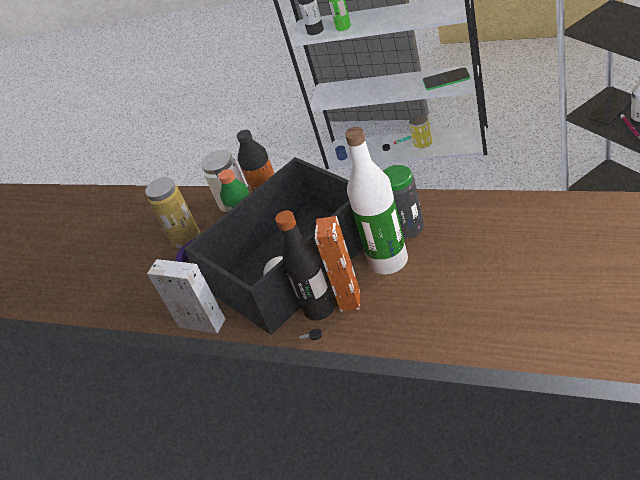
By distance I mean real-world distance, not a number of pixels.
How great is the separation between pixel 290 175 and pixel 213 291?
28.2cm

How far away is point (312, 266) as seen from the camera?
1.25 meters

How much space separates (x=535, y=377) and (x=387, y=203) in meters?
0.62

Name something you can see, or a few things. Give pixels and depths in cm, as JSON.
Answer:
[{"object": "jar", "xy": [172, 211], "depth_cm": 149.5}]

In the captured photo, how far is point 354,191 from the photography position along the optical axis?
1.25m

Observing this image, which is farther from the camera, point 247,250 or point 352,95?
point 352,95

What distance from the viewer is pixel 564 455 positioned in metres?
0.74

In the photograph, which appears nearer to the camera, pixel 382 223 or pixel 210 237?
pixel 382 223

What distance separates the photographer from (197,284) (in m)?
1.30

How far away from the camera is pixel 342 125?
121.97 inches

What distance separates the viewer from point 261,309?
4.241 feet

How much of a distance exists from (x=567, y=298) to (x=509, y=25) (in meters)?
2.25

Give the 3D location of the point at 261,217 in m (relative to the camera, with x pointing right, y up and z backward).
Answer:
(-0.118, 0.045, -1.485)

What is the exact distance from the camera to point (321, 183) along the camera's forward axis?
58.06 inches

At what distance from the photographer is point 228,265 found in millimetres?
1470

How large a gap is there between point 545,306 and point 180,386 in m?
0.65

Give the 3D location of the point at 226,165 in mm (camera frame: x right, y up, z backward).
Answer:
(-194, 155, -1538)

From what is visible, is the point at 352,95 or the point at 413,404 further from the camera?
the point at 352,95
